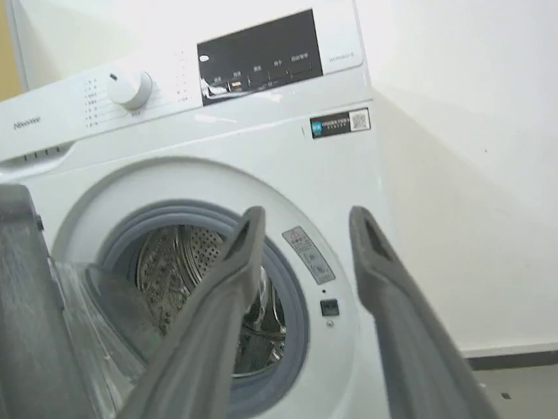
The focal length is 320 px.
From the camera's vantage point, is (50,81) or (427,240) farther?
(50,81)

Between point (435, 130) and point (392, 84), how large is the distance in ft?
0.53

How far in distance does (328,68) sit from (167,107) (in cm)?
21.0

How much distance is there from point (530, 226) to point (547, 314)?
24.7cm

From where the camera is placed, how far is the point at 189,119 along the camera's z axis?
0.41m

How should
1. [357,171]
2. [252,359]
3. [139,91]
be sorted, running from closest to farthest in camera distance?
[357,171] → [139,91] → [252,359]

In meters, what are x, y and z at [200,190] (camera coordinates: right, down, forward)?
(-0.103, -0.025, 0.429)

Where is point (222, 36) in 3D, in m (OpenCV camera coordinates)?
(-0.069, -0.213, 0.390)

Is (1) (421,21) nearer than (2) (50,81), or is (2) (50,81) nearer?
(1) (421,21)

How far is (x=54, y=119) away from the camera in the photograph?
473 millimetres

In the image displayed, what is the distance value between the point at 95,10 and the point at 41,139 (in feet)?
2.48

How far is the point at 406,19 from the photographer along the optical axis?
0.75 meters

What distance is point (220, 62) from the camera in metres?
0.39

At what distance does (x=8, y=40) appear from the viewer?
107.9cm

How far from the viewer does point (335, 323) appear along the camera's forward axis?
412mm

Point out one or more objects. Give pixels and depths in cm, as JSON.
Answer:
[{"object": "machine", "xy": [213, 142], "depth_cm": 40.1}, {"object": "white wall", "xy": [537, 162], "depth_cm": 72.7}]

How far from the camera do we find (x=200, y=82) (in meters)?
0.40

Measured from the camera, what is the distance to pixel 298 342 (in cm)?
43.2
